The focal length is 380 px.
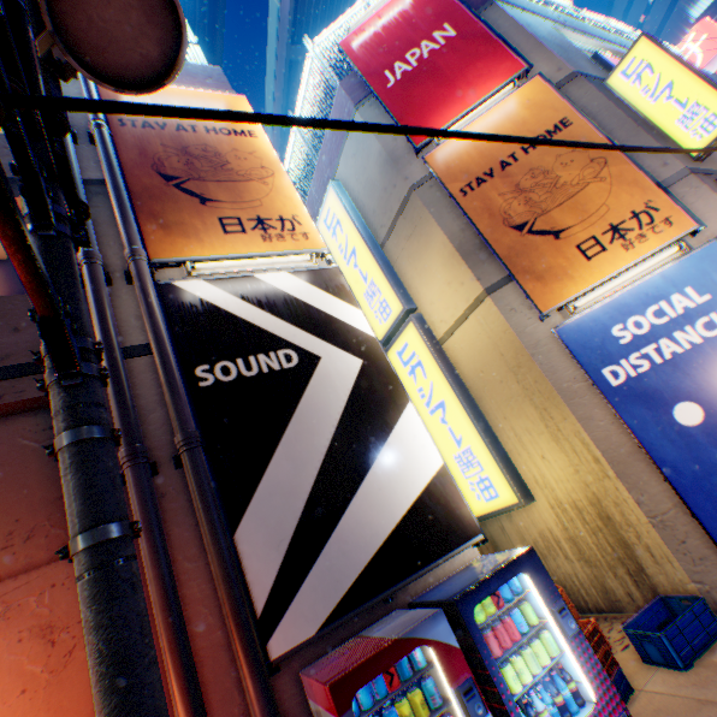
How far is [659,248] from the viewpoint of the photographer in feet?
21.1

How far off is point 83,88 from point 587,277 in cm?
879

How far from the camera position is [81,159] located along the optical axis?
5.73 metres

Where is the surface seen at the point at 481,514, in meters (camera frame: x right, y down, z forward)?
(2.64, 3.35, 8.25)

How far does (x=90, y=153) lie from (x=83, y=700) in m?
6.81

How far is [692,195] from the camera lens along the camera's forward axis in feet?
21.8

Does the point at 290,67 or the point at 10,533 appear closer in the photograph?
the point at 10,533

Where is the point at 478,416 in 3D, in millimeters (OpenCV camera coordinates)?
(2471, 1217, 8014)

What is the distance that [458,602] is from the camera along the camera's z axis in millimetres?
3320

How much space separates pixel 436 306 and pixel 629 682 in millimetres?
6663

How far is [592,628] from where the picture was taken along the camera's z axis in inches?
189

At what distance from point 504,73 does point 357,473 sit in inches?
343

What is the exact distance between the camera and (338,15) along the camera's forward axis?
63.9 ft

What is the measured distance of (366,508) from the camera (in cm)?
420

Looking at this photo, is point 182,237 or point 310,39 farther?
point 310,39

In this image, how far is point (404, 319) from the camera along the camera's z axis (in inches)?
373

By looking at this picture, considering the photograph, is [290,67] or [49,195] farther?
[290,67]

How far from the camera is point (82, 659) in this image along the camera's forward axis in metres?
2.93

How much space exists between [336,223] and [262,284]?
6.21 meters

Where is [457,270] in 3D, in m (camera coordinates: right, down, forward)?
(2.01, -1.79, 7.93)

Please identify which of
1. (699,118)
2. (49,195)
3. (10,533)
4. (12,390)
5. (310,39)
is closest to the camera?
(49,195)

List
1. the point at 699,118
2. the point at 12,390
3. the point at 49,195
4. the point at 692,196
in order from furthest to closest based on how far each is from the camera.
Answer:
the point at 699,118 → the point at 692,196 → the point at 12,390 → the point at 49,195

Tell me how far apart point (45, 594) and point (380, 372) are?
4.04 metres
